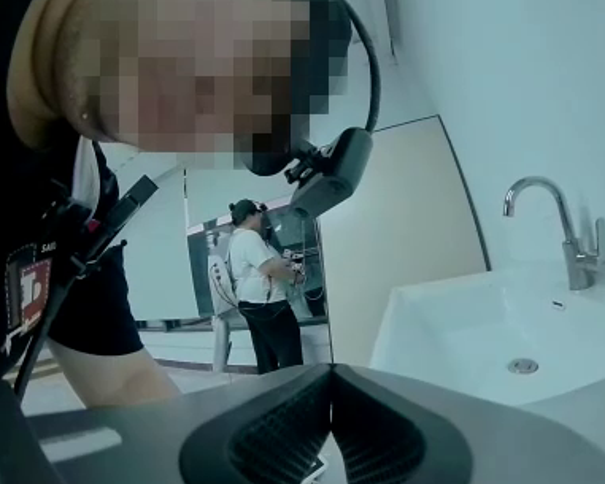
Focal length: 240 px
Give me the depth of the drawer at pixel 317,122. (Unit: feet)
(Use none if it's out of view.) none
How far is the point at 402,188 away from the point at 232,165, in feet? 7.0 feet
